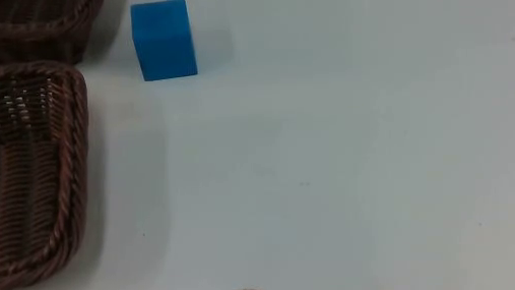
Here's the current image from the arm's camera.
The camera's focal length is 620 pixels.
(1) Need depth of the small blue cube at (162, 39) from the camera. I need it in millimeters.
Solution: 530 millimeters
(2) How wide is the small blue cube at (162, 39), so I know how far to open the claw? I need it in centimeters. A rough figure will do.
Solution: 5 centimeters
